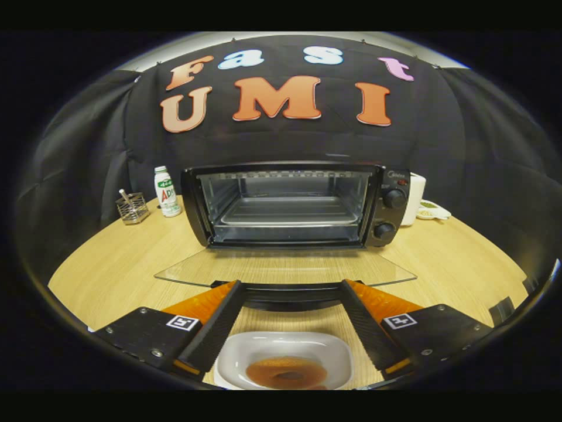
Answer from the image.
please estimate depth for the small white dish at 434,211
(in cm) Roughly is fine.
49
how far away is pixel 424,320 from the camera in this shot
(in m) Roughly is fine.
0.06
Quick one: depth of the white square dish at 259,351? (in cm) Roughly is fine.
15
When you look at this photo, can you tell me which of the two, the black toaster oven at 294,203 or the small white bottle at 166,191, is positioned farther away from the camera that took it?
small white bottle
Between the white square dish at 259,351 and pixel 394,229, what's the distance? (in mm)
299
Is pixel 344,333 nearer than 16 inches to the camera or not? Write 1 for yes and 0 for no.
1
